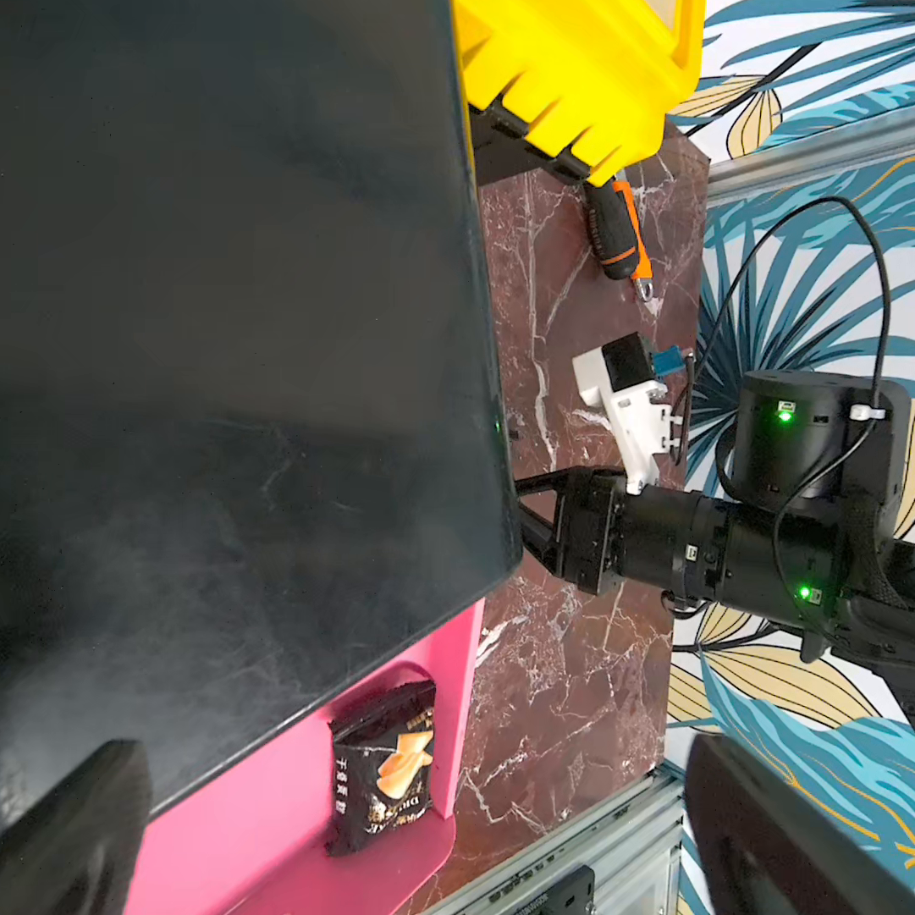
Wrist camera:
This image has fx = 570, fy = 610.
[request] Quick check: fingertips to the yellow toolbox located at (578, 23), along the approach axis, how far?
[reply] 221 millimetres along the approach axis.
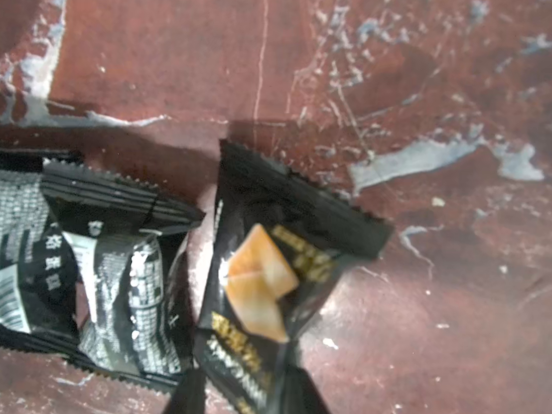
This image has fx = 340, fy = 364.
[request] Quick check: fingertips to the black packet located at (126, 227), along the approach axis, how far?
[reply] 24 millimetres along the approach axis.
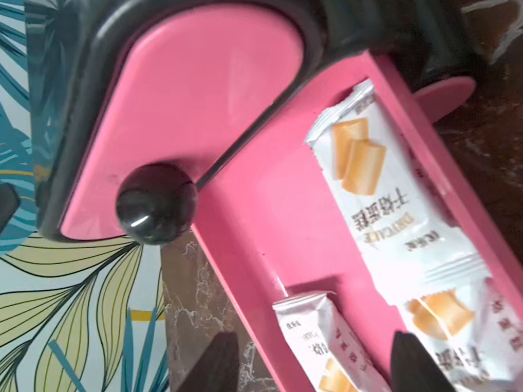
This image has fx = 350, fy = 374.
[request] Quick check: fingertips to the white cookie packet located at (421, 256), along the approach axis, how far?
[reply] 47 millimetres along the approach axis.
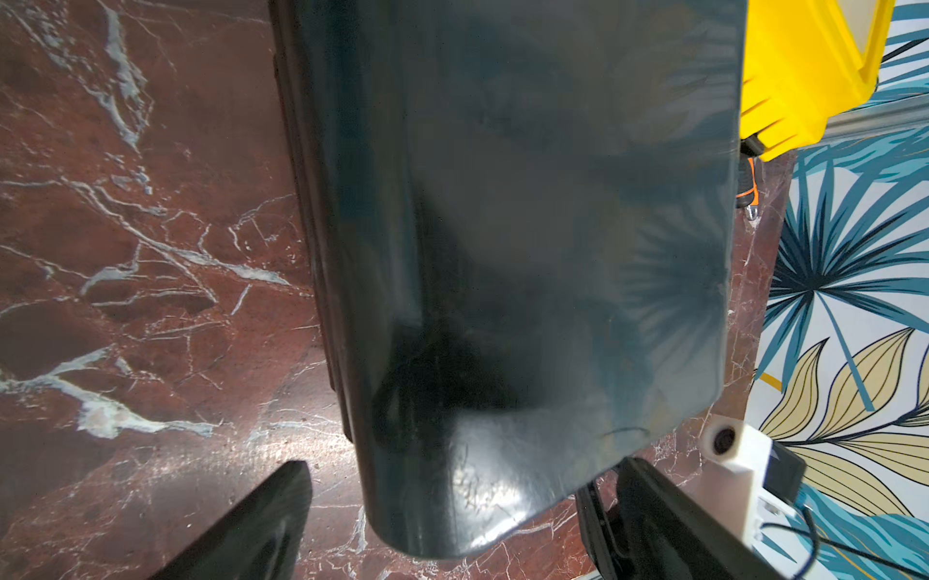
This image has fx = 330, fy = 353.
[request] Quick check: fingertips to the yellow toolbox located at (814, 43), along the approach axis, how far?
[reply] 163 millimetres along the approach axis.
